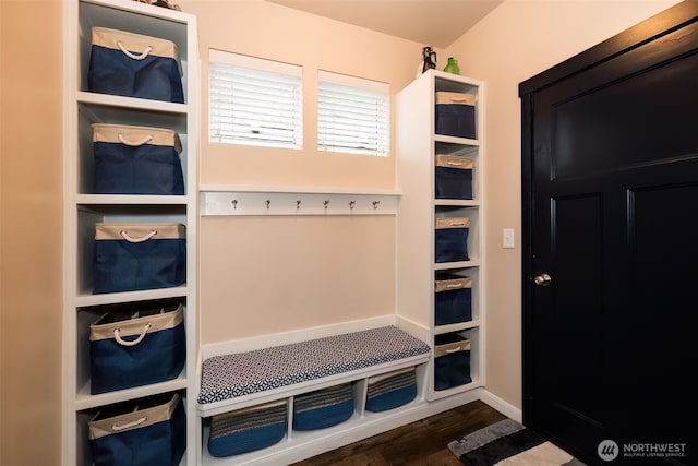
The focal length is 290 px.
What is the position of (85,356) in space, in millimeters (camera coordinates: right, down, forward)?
(-1188, 556, 1324)

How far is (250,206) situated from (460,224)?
1.39m

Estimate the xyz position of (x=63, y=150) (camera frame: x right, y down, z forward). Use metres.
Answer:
(-1.12, -0.32, 1.15)

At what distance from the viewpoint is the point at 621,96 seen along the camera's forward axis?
1339 mm

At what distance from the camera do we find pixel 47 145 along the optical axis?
1.02 metres

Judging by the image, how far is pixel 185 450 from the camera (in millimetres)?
1419

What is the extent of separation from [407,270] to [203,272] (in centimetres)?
133

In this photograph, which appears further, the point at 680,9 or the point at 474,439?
the point at 474,439

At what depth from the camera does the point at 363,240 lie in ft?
6.97

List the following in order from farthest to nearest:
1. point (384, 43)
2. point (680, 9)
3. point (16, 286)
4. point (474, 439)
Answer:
point (384, 43), point (474, 439), point (680, 9), point (16, 286)

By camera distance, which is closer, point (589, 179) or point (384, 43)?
point (589, 179)

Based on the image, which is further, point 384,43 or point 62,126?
point 384,43

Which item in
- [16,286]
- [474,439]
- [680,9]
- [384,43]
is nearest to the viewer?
[16,286]

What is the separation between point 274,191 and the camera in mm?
1762

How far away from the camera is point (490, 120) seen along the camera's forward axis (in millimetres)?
2002

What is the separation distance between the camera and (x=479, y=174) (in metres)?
2.04

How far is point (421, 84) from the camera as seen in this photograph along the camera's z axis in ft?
6.34

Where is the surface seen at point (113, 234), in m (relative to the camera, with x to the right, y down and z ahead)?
(-0.98, 0.00, 1.22)

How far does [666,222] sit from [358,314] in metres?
1.67

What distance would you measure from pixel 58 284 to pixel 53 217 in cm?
25

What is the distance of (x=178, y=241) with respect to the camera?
1.32m

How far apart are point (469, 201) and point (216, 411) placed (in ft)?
6.20

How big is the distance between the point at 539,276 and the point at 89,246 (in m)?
2.35
